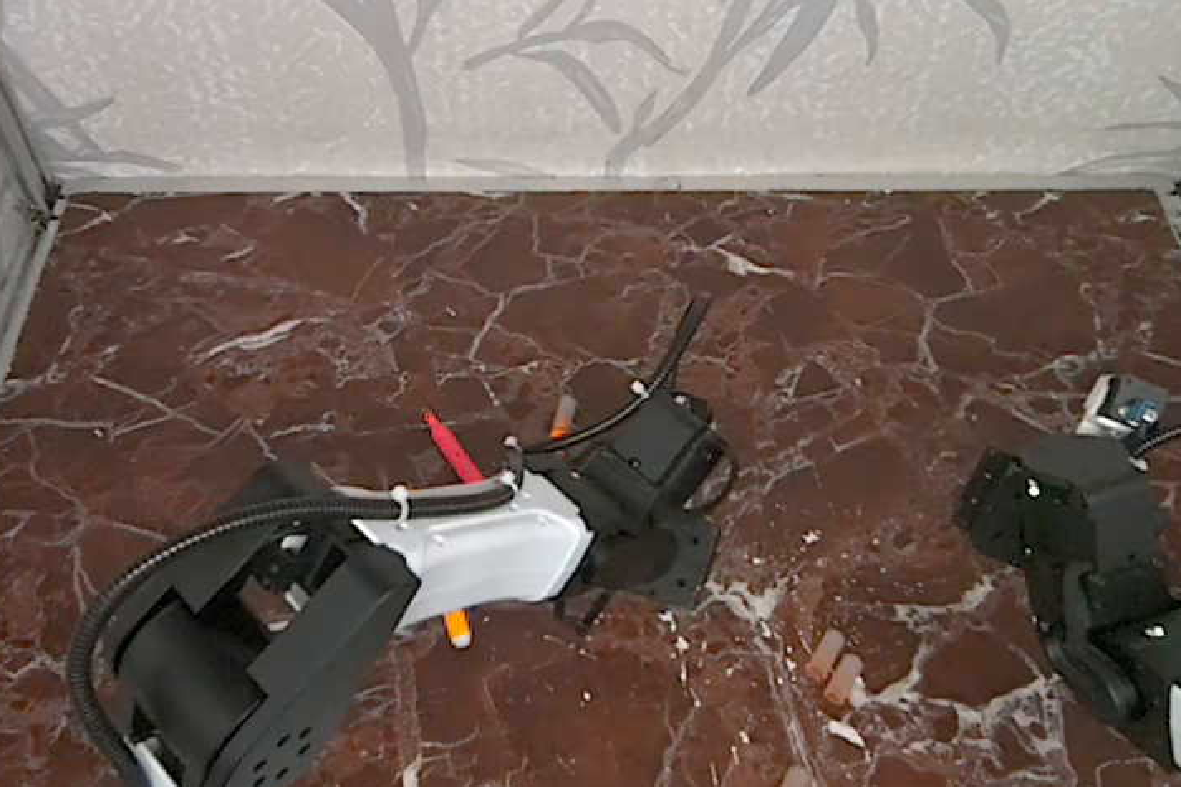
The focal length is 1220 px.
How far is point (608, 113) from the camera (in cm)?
122.0
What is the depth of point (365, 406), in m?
1.071
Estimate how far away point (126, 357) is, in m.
1.112
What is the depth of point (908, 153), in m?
1.267
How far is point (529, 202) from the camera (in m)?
1.228
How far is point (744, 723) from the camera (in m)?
0.894
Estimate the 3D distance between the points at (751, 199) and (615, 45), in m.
0.213
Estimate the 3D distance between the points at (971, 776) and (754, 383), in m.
0.364
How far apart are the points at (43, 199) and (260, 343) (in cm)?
32.7
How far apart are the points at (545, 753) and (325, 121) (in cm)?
64.7
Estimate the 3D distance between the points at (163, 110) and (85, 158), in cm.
11.2
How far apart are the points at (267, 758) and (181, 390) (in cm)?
61.8
